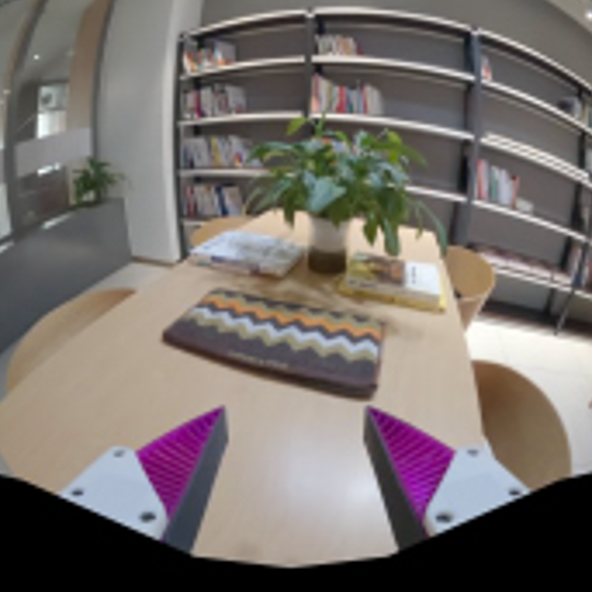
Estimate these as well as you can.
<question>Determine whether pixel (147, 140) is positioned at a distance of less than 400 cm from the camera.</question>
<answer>yes</answer>
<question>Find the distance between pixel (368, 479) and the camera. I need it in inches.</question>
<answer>~11.0 in</answer>
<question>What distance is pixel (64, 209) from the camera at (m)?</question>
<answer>~2.022 m</answer>
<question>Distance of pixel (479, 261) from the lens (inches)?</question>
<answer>~36.5 in</answer>
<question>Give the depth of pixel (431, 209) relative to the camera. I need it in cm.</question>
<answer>~202.3 cm</answer>
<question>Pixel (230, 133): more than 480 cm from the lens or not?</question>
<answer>no</answer>
